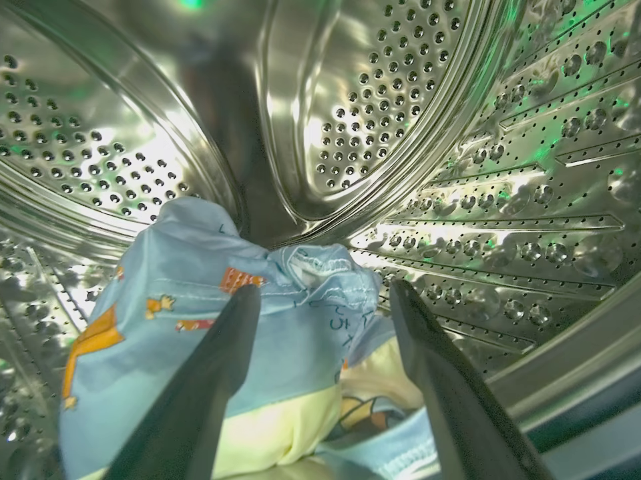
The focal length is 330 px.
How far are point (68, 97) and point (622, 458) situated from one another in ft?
1.359

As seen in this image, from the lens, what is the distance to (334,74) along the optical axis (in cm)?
30.4

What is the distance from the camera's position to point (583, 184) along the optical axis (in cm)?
21.1

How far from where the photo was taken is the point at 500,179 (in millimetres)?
271

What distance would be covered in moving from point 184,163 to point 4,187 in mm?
165

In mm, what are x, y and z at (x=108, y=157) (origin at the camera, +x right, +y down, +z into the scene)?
(-206, -80, 323)

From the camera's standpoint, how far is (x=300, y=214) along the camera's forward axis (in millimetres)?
390

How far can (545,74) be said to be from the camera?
0.241 meters

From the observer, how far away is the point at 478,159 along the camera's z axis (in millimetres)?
298

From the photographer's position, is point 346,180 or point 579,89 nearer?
point 579,89

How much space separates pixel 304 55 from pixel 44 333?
12.39 inches

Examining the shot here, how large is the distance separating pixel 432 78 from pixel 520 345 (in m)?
0.247

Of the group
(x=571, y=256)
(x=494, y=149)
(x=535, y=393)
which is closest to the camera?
(x=535, y=393)

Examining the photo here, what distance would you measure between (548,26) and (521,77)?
0.040m

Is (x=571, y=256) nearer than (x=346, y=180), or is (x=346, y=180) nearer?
(x=571, y=256)

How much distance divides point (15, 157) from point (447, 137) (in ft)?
1.365

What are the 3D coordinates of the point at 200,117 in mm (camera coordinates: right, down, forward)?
(-113, -115, 310)

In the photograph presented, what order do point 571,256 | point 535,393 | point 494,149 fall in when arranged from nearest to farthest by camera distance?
point 535,393 → point 571,256 → point 494,149

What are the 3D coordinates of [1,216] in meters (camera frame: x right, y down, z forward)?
(-0.293, -0.022, 0.301)

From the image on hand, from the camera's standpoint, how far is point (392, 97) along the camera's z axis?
0.320 meters

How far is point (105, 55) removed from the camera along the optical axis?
10.62 inches

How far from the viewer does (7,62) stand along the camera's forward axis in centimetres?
25.9
